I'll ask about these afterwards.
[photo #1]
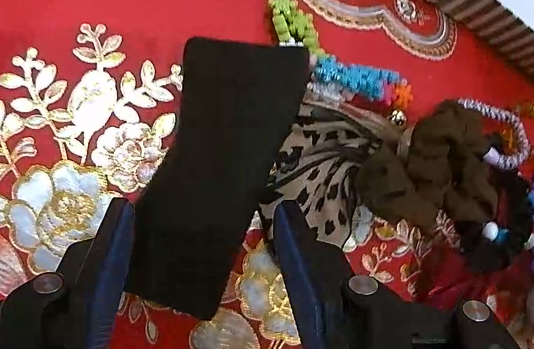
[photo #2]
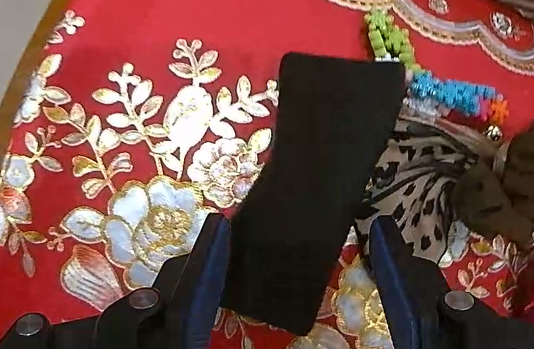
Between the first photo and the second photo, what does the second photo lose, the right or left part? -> Right
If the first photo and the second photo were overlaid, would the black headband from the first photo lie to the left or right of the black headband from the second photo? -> Left
